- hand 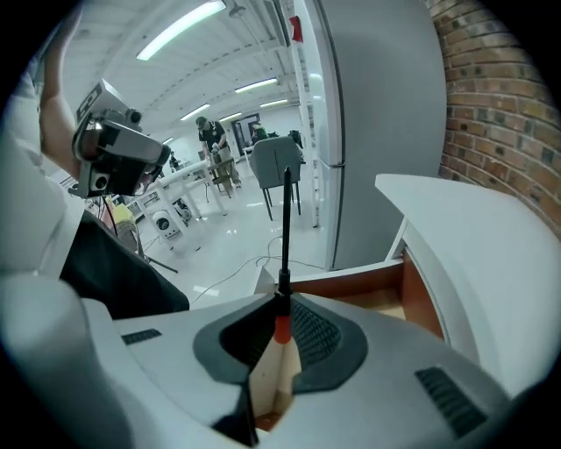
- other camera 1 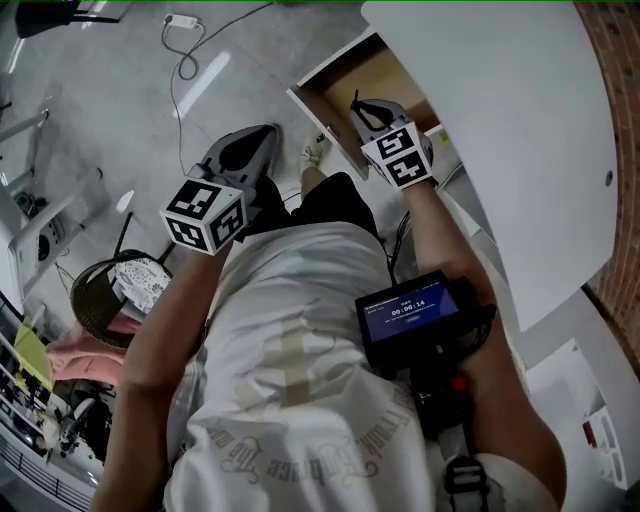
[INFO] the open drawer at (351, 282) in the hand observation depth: 24.8 cm
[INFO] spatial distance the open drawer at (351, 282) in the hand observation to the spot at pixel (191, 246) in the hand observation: 159.6 cm
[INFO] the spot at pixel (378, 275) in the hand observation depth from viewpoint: 22.3 cm
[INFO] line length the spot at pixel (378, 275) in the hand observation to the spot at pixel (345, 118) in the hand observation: 47.9 cm
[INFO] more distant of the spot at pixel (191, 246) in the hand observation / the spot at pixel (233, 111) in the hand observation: The spot at pixel (233, 111) in the hand observation
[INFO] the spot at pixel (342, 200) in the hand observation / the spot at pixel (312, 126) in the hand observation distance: 66.8 cm
